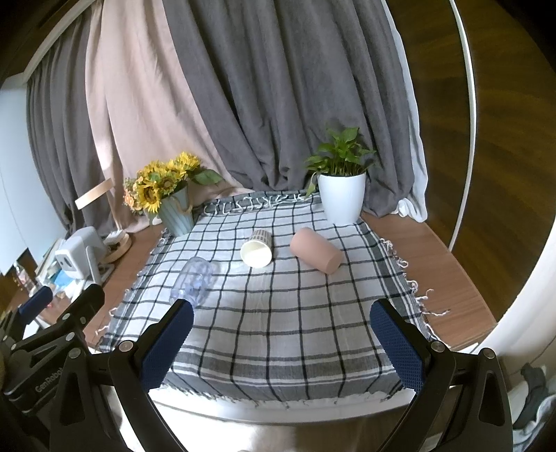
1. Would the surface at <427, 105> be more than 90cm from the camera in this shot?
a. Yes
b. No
b.
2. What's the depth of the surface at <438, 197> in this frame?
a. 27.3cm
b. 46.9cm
b.
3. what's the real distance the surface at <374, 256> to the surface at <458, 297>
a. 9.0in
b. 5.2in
a.
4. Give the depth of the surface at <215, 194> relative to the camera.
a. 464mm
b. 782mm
b.
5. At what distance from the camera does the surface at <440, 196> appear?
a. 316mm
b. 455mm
b.
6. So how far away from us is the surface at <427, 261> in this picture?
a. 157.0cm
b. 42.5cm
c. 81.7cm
b.
